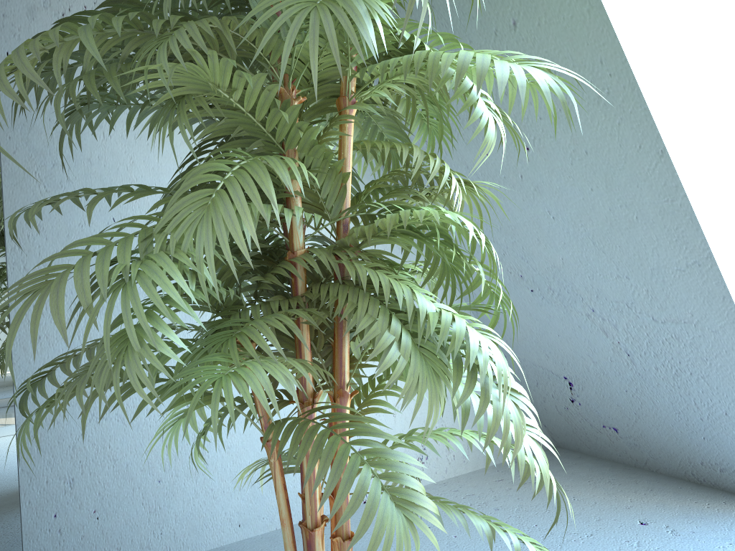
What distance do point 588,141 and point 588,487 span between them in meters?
1.42

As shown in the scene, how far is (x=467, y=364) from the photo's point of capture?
0.88 meters

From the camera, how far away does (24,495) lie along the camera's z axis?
178 cm

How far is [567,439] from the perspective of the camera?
2.92 m

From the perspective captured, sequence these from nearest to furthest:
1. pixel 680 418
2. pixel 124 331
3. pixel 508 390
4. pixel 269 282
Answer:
1. pixel 124 331
2. pixel 508 390
3. pixel 269 282
4. pixel 680 418

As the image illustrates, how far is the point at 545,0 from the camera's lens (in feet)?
5.08

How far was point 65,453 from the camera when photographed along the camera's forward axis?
72.6 inches

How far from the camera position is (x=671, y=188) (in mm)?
1663

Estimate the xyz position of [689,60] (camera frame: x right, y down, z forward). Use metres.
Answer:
(0.84, -0.56, 1.66)

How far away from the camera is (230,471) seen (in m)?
2.12

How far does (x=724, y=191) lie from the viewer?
1.75 m

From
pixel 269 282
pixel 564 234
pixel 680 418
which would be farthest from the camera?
pixel 680 418

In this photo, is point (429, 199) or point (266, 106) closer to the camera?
point (266, 106)

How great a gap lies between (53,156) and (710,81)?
1844 mm

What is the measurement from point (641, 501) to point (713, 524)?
260 mm

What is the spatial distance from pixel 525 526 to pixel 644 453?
0.73 metres

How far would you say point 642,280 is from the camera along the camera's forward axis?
195cm

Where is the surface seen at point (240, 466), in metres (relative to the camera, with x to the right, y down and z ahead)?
(-0.43, 0.64, 2.14)

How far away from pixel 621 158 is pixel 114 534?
5.98 ft

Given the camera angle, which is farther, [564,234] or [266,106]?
[564,234]

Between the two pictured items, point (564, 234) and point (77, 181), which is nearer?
point (77, 181)

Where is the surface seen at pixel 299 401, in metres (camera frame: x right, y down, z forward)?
(-0.11, 0.21, 1.05)

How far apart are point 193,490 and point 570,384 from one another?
4.96ft
